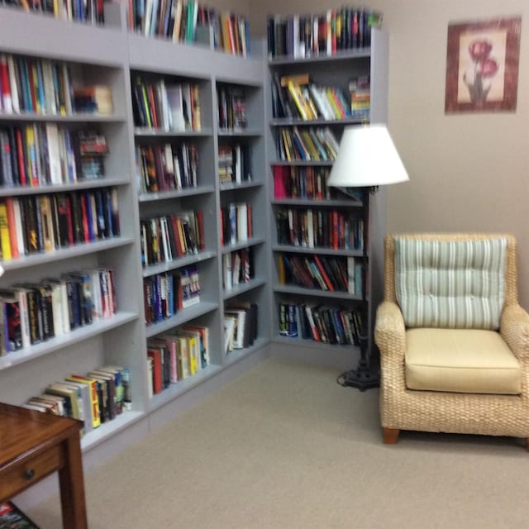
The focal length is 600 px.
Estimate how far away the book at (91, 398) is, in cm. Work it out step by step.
Edge pixels: (71, 375), (99, 426)
Physical size ≈ 26.1 cm
Size in the image = √((99 - 71)² + (426 - 375)²) = 58 px
Depth = focal length · physical size / size in the image = 600 · 26.1 / 58 = 270.0 cm
